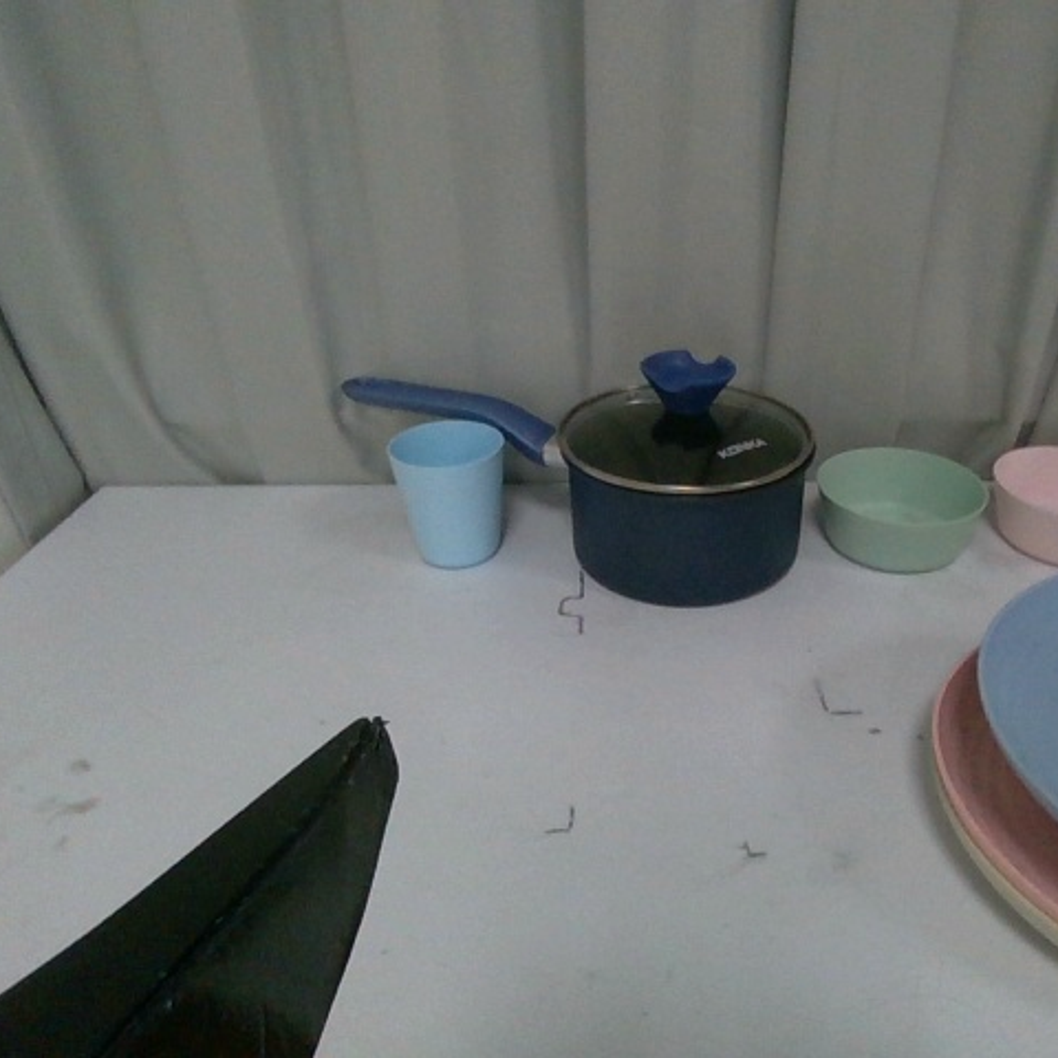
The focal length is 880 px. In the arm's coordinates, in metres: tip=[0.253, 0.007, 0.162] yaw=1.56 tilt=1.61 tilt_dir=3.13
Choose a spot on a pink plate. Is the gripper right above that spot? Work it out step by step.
Pink plate: at (1039, 869)
Spot straight below the gripper: below the image
Error right in the image ~ 0.165 m
Error up in the image ~ 0.190 m
Image right, in the arm's axes = (cos(yaw), sin(yaw)) = (cos(1.56), sin(1.56)) = (0.011, 1.000)
Image up, in the arm's axes = (-sin(yaw), cos(yaw)) = (-1.000, 0.011)
Move = error right * image right + error up * image up = 0.165 * (0.011, 1.000) + 0.190 * (-1.000, 0.011) = (-0.188, 0.167) m
Target = tip + move = (0.253, 0.007) + (-0.188, 0.167) = (0.065, 0.174) m
Length of the move = sqrt((-0.188)**2 + 0.167**2) = 0.251 m
Lined up (within 0.02 m)? 0.251 >= 0.02, so no
